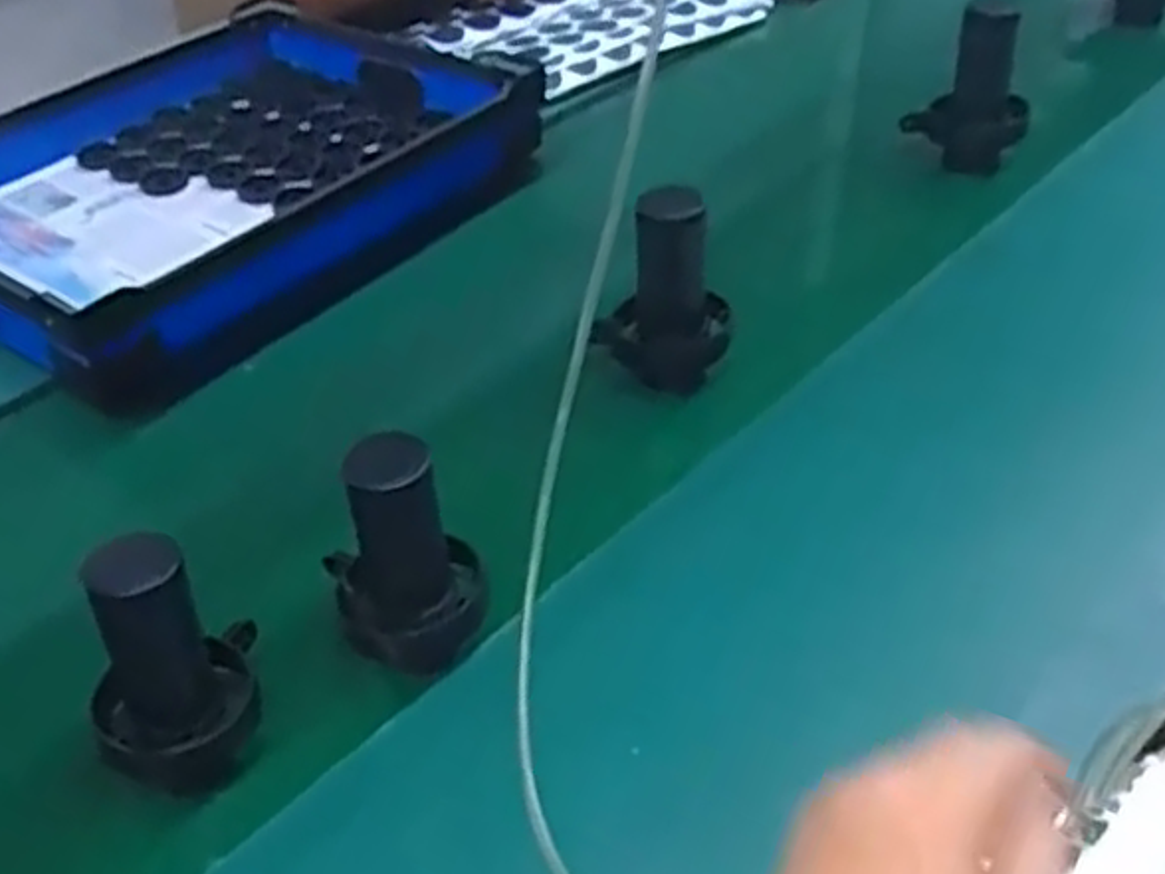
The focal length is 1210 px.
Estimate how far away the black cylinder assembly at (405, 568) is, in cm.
76.6
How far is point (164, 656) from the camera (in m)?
0.666
